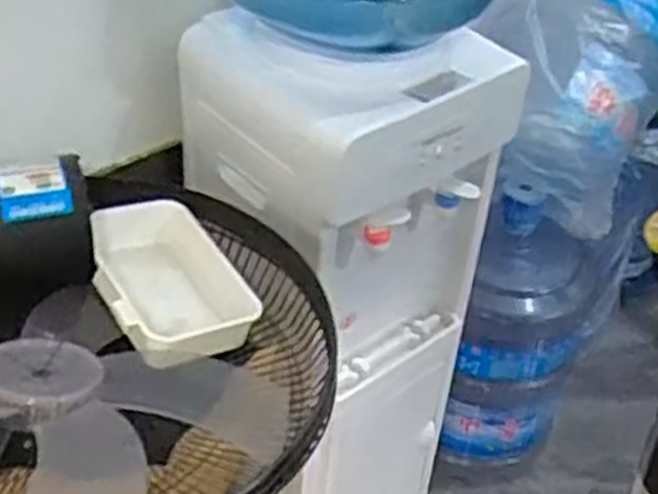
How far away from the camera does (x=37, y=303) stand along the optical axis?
0.790 m

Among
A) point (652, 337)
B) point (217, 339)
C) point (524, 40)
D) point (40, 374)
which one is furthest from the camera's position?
point (652, 337)

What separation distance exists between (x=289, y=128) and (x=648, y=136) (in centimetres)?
84.9

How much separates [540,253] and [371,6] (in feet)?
1.954

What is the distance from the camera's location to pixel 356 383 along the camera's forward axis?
105.2cm

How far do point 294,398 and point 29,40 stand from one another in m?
0.520

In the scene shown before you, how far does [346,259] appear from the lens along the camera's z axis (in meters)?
1.002

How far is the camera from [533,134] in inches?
44.60

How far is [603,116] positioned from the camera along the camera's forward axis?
1.156m

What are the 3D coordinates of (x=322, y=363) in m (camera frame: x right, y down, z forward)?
(-0.005, 0.097, 0.766)

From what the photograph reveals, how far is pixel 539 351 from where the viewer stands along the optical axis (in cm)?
123.2

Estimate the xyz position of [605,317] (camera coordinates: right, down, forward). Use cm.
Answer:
(48.2, 12.3, 158.8)

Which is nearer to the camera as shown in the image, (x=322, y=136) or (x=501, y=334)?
(x=322, y=136)

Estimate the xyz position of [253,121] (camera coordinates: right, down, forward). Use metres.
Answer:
(-0.070, -0.118, 0.863)

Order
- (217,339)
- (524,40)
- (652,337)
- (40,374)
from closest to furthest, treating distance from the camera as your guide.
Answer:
(40,374) → (217,339) → (524,40) → (652,337)

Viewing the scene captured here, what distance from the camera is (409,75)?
83.7 cm

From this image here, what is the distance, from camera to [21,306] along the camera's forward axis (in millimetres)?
788

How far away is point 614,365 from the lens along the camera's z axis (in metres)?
1.645

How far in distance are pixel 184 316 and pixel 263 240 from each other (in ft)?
0.334

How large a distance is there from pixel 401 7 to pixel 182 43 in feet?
0.935

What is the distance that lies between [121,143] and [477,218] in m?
0.418

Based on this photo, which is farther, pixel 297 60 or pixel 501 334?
pixel 501 334

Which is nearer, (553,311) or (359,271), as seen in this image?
(359,271)
